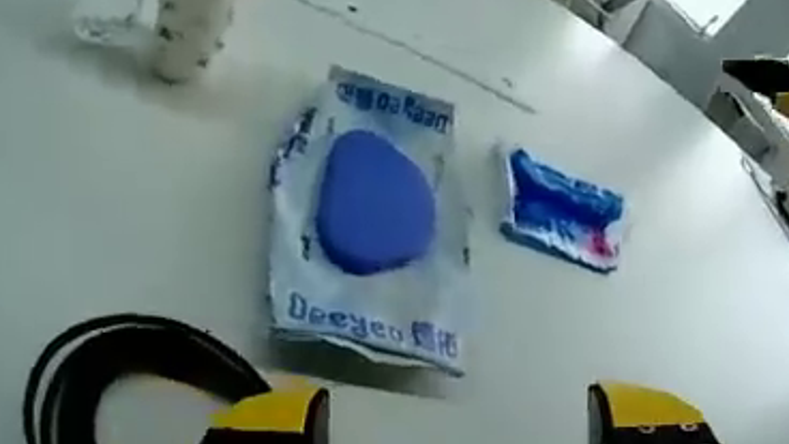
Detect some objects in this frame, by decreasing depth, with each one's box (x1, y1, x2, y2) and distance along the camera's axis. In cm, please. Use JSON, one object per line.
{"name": "white blue wipes packet", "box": [497, 146, 626, 275], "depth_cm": 36.7}
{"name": "white blue wipes packet", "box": [268, 66, 470, 375], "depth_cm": 22.3}

